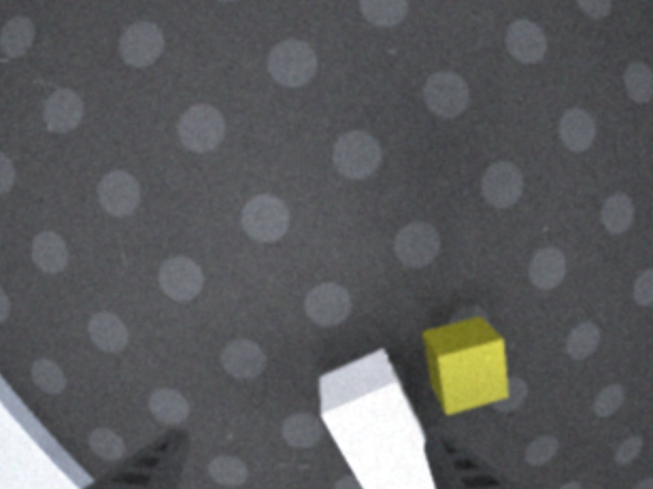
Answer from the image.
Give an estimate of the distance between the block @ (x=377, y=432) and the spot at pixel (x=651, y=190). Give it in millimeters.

161 mm

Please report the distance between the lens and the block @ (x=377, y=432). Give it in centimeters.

17.3 cm

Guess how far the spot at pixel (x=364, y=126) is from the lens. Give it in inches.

7.1 in

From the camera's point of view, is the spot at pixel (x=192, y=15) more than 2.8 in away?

yes

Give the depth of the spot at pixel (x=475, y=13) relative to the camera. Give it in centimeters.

17.4 cm

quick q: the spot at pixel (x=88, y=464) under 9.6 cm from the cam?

no

